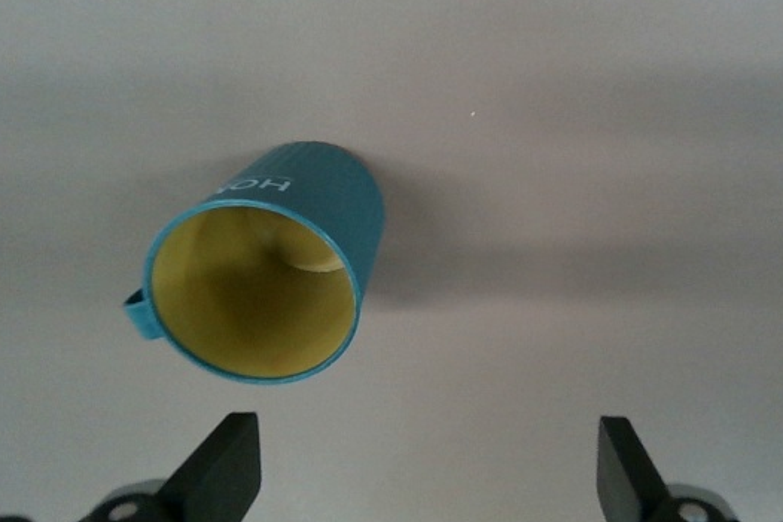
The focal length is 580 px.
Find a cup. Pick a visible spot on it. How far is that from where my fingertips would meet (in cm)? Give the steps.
Where the fingertips would meet: at (434, 429), depth ≈ 16.4 cm
Cup: at (255, 277), depth ≈ 29.9 cm
Ahead = object depth − fingertip depth = 29.9 − 16.4 = 13.5 cm
Right of the fingertips ≈ -10.2 cm
Down from the fingertips ≈ -3.0 cm
Distance = √(ahead² + right² + down²) = √(13.5² + (-10.2)² + (-3.0)²) = 17.2 cm
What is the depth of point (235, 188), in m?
0.227
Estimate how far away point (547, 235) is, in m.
0.319
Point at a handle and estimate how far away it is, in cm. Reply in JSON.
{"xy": [139, 310], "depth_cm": 24.3}
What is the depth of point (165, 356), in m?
0.351
